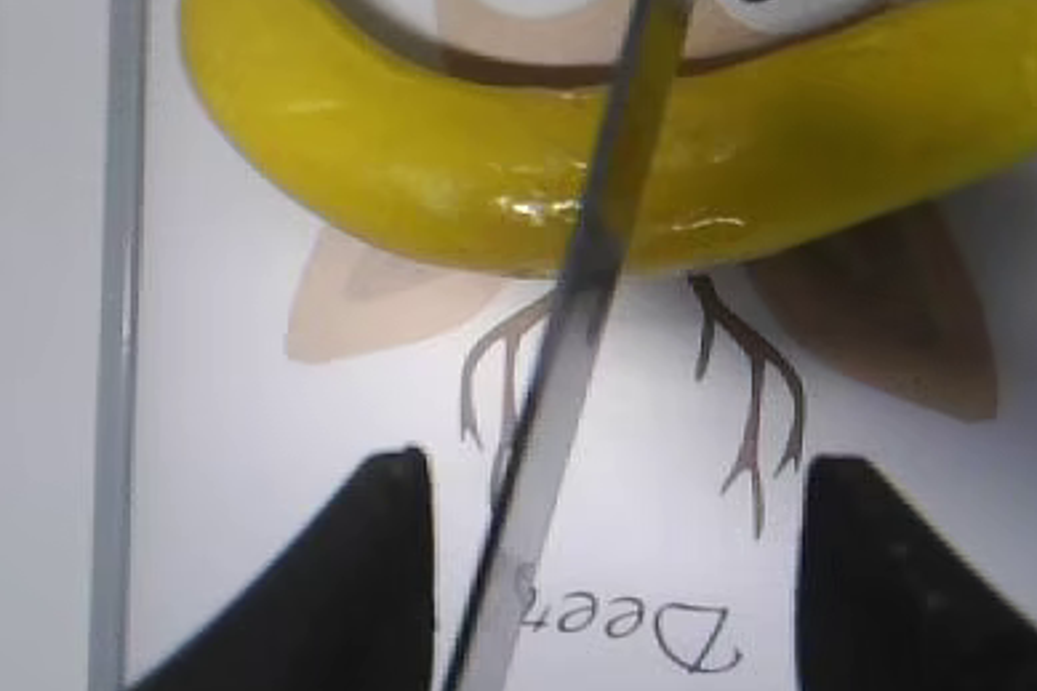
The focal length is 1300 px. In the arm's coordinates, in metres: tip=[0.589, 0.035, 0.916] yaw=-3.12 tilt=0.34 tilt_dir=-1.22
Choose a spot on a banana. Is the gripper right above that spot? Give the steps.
Banana: at (857, 121)
Going straight down, the gripper lands at: (687, 346)
Offset right in the picture ~ 0.029 m
Offset up in the picture ~ 0.043 m
Picture right, in the arm's axes = (cos(yaw), sin(yaw)) = (cos(-3.12), sin(-3.12)) = (-1.000, -0.022)
Picture up, in the arm's axes = (-sin(yaw), cos(yaw)) = (0.022, -1.000)
Move = offset right * picture right + offset up * picture up = 0.029 * (-1.000, -0.022) + 0.043 * (0.022, -1.000) = (-0.028, -0.044) m
Goal = tip + move = (0.589, 0.035) + (-0.028, -0.044) = (0.561, -0.009) m
Distance to move = sqrt((-0.028)**2 + (-0.044)**2) = 0.052 m
Lined up (within 0.02 m)? 0.052 >= 0.02, so no
